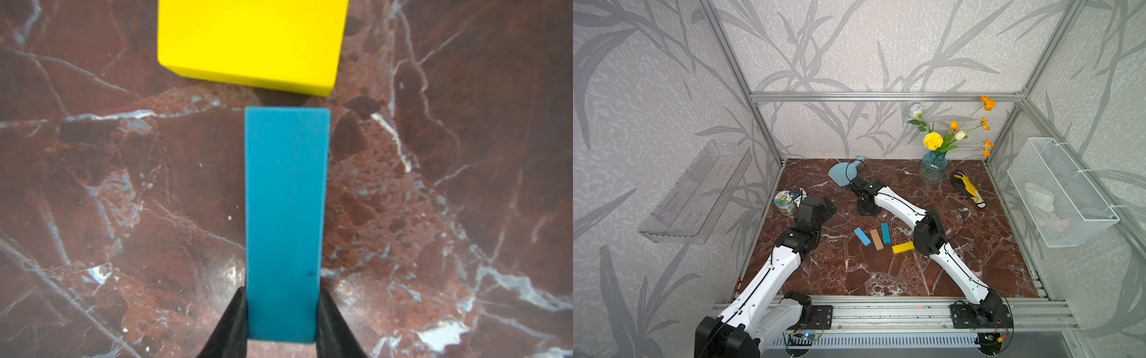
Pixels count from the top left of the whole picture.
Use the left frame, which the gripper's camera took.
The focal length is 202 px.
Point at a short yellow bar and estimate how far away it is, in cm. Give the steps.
Position in the image: (250, 42)
Edges: (157, 45), (340, 48)
Span in pixels = √((340 - 157)² + (48 - 45)²) = 183 px
Real span ≈ 6.1 cm
Distance = focal length × real span / span in pixels = 202 × 6.1 / 183 = 6.7 cm
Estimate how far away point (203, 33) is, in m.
0.065
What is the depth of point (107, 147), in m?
0.091
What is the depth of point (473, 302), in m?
0.091
